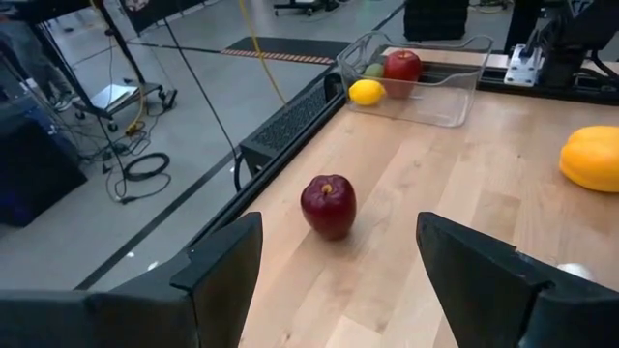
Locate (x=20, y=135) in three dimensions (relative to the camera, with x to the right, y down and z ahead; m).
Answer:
(-1.669, -0.239, 1.780)

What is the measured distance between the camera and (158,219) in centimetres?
173.7

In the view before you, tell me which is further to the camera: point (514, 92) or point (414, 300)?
point (514, 92)

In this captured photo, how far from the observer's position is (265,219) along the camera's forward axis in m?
0.465

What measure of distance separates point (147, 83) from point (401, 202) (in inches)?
121.43

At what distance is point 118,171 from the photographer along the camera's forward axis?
2151mm

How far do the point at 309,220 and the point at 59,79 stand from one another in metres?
3.195

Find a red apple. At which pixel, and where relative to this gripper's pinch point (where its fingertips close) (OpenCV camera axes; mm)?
(329, 205), offset (11, 14, 259)

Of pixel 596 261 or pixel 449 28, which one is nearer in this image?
pixel 596 261

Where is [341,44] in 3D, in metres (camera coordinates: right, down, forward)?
(0.313, -1.373, 3.239)

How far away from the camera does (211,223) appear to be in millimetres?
449

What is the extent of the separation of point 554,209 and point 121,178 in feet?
7.606

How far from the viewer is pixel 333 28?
363.6 cm

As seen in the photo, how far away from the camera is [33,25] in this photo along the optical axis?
2180 millimetres

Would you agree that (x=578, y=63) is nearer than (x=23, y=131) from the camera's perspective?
Yes

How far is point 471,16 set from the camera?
3205mm

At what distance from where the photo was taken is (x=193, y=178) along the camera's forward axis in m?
1.964

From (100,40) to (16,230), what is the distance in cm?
238.6
